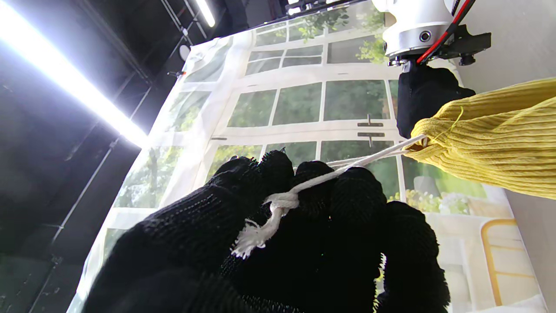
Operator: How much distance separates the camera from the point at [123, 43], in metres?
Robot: 1.85 metres
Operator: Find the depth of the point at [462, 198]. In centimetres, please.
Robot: 51 centimetres
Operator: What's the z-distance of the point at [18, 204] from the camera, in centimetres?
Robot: 143 centimetres
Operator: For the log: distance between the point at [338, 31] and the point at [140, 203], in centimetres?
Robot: 94 centimetres
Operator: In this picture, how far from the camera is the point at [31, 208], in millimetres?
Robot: 1471 millimetres
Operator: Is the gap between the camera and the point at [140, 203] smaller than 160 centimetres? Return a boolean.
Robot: true
